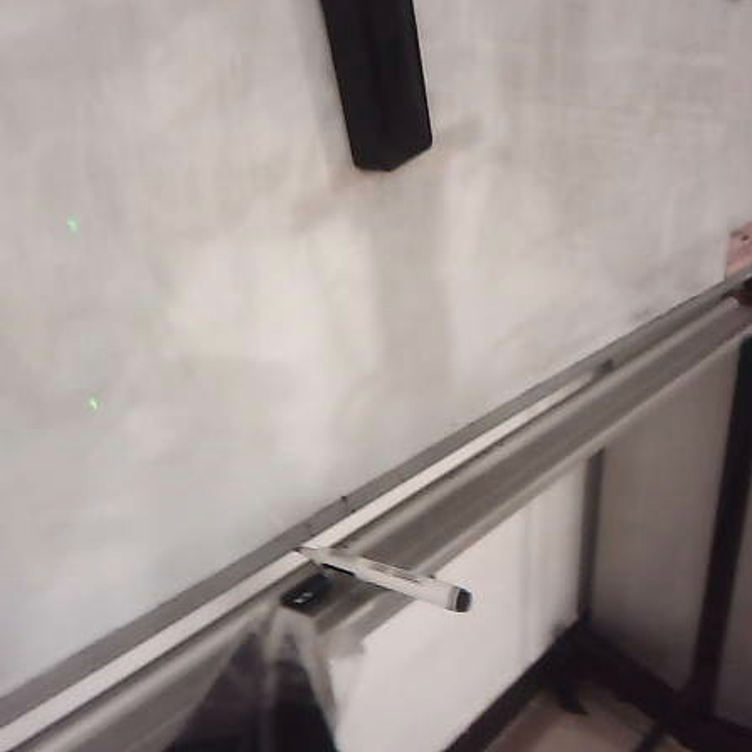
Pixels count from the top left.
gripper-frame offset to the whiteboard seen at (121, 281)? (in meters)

0.105 meters left, 0.081 meters down and 0.297 meters forward

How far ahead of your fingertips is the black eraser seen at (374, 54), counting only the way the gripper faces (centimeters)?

40.9 centimeters

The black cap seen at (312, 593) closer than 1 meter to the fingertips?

Yep

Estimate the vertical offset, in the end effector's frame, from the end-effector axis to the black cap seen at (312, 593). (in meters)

0.321 meters down

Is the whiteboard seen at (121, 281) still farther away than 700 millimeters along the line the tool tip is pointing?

Nope

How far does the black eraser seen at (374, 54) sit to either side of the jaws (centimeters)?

2.7 centimeters right

